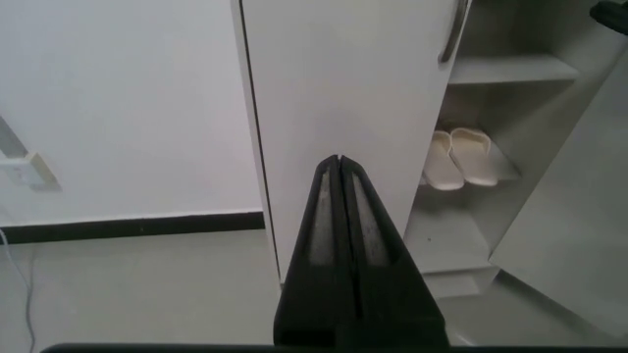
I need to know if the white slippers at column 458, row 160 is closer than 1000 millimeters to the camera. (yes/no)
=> Yes
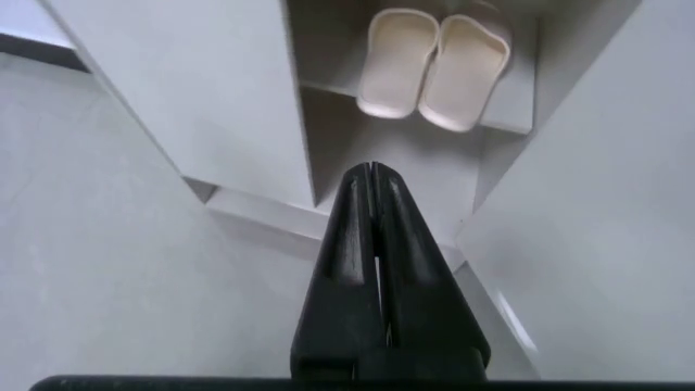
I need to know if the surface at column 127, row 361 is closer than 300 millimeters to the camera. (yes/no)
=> No
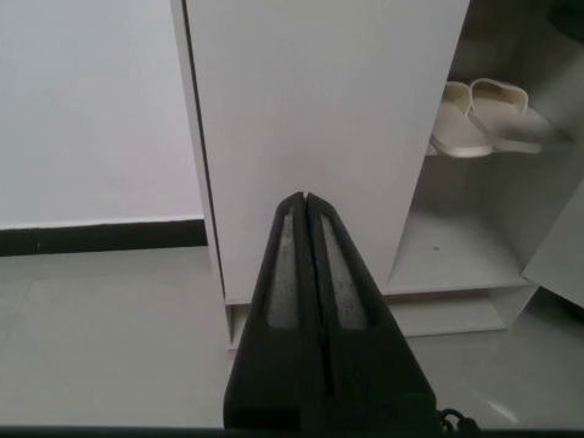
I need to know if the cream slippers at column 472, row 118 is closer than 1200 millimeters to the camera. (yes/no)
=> Yes
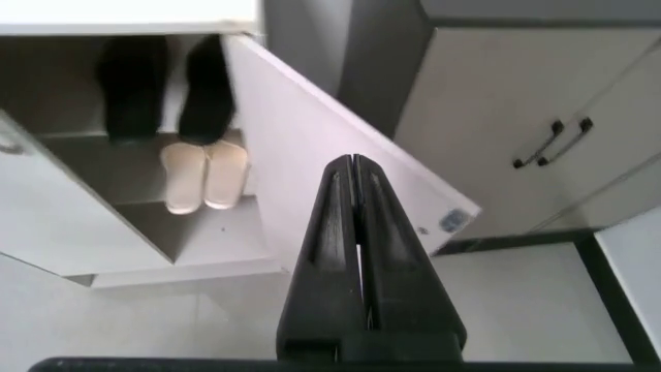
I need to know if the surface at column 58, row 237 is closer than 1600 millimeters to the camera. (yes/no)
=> Yes
